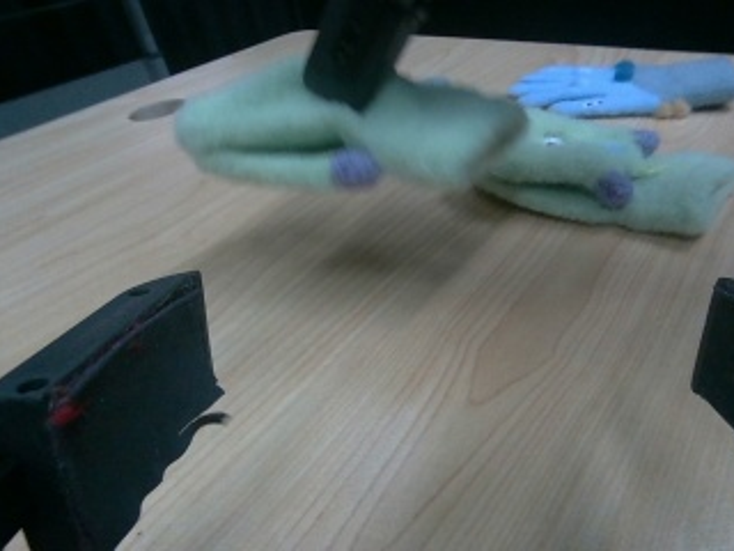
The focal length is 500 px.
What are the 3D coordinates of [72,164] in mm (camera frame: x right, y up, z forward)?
(-211, 80, 375)

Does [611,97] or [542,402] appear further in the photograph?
[611,97]

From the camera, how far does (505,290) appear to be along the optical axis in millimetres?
191

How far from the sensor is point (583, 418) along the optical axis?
14.1cm

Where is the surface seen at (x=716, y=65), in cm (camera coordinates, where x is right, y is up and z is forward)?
(21.5, 12.9, 28.7)

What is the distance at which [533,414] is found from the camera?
0.479 feet

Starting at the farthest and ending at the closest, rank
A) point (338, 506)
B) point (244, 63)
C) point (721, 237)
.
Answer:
point (244, 63)
point (721, 237)
point (338, 506)

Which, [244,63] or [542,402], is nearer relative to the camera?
[542,402]

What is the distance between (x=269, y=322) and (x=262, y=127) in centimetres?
7.5

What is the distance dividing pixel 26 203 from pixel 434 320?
0.947 feet

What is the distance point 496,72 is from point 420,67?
0.228 ft

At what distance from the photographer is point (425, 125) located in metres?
0.149

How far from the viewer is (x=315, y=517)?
0.134 meters

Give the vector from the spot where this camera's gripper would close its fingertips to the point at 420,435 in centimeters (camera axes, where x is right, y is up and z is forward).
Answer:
(-0.2, -4.0, 3.5)

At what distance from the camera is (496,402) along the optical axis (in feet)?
0.497

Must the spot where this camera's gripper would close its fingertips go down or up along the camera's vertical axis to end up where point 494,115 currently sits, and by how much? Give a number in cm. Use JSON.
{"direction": "up", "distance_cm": 5.7}

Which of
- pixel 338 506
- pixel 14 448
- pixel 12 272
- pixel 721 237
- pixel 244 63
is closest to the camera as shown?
pixel 14 448

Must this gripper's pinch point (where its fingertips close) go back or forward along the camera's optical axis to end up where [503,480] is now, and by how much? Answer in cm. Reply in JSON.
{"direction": "forward", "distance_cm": 1.9}

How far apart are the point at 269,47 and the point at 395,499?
1.854 ft

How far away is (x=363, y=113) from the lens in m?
0.156

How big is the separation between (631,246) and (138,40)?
70.02 inches

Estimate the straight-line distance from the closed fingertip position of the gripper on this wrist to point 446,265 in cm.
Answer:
9.9

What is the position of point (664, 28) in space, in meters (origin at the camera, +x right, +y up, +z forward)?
(0.264, 0.219, 0.420)

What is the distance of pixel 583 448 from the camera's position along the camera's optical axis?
0.134 meters

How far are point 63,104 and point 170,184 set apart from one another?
158.7cm

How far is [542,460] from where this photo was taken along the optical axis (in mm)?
134
